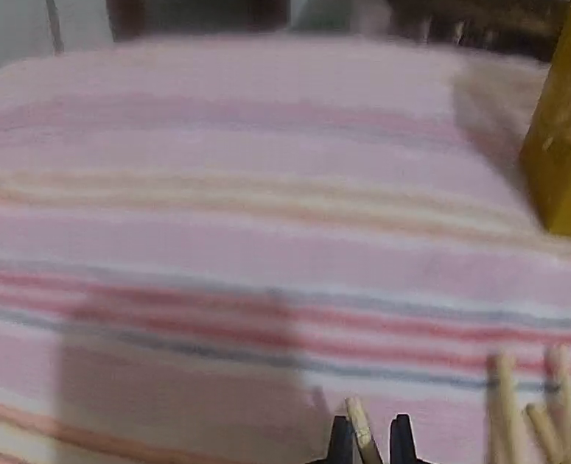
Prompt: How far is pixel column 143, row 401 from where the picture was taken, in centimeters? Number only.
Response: 15.1

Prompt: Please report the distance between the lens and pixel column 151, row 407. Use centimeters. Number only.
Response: 14.9

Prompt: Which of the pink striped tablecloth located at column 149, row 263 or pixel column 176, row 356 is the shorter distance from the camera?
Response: pixel column 176, row 356

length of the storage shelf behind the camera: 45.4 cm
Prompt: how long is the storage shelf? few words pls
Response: 45.4 cm long

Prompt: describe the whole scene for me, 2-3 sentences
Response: A striped cloth in pink, red, orange and grey-blue covers a surface that fills most of the view. Dark gripper tips at the bottom are around a thin pale wooden stick, and a few more similar sticks are at the lower right. A yellowish object is partly visible at the right edge, and the background at the top is dark and unclear.

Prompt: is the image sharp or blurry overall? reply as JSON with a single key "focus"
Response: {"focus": "blurry"}

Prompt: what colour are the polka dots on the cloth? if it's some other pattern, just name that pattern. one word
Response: Stripes

